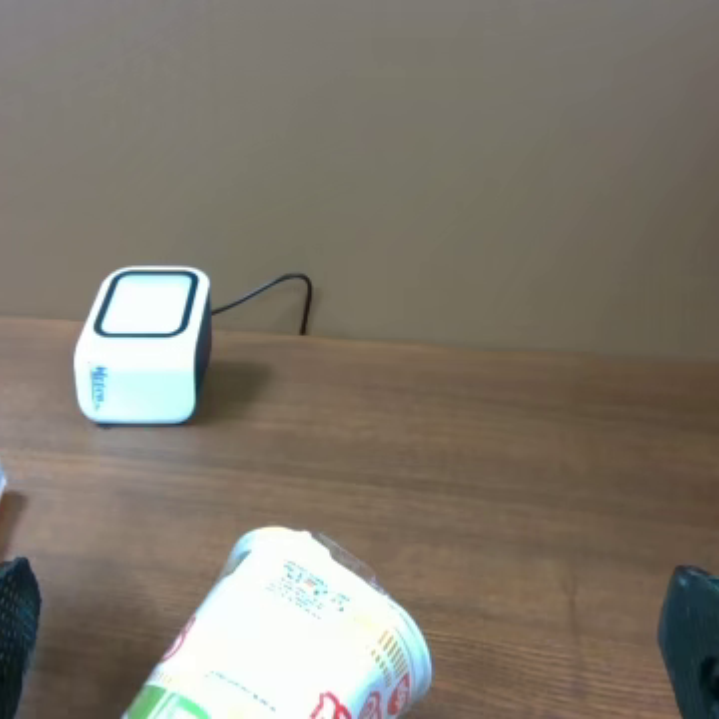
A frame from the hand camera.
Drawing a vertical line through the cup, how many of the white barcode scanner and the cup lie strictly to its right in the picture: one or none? None.
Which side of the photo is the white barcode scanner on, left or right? Left.
